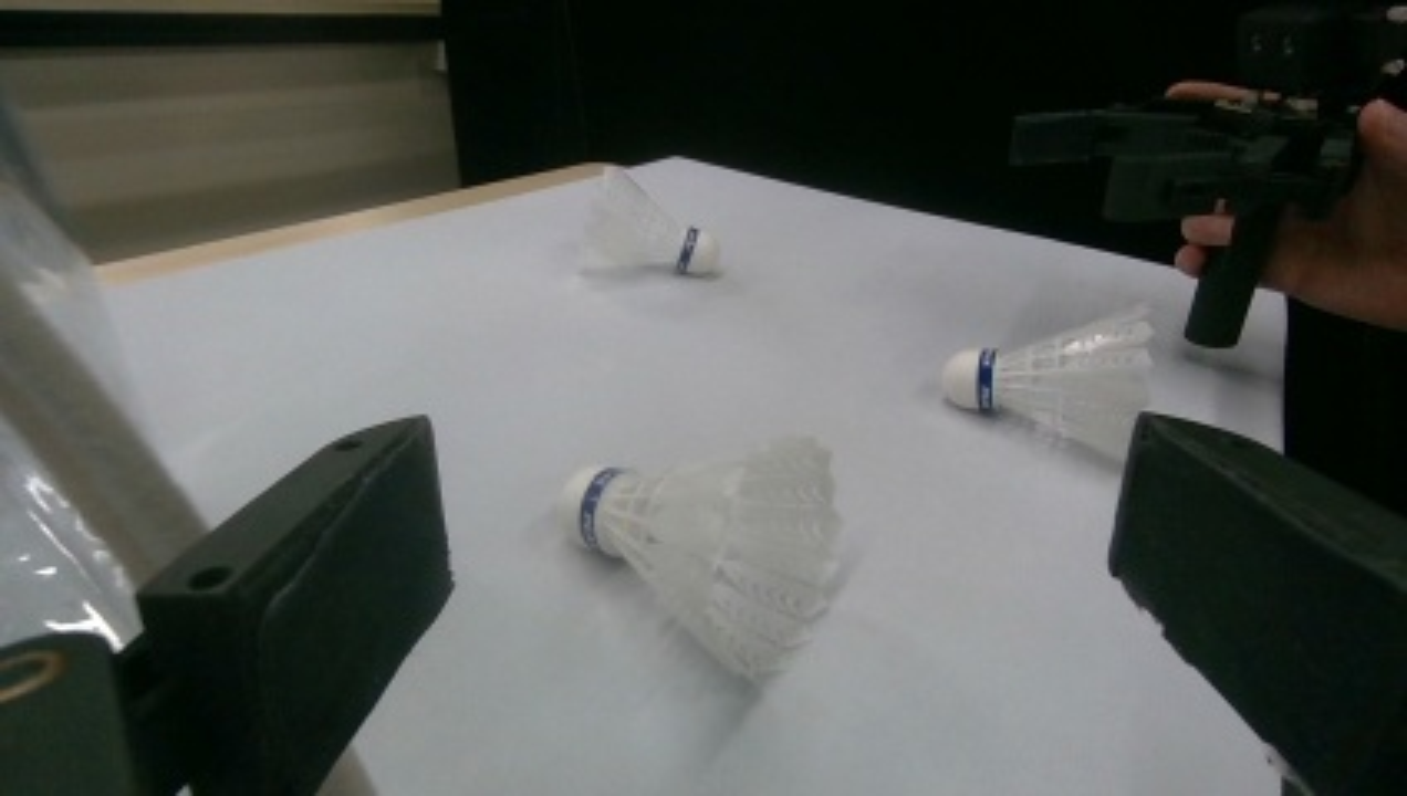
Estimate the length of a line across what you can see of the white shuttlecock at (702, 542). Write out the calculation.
Actual span ≈ 5.1 cm
Edge pixels: (691, 466), (720, 660)
Span in pixels = √((720 - 691)² + (660 - 466)²) = 196 px
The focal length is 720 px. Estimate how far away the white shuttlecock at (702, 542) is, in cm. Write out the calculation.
Depth = focal length × actual span / span in pixels = 720 × 5.1 / 196 = 18.7 cm
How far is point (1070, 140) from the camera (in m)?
0.35
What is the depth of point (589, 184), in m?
0.57
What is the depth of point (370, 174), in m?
1.31
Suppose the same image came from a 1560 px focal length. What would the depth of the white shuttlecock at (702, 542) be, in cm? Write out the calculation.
Depth = focal length × actual span / span in pixels = 1560 × 5.1 / 196 = 40.6 cm
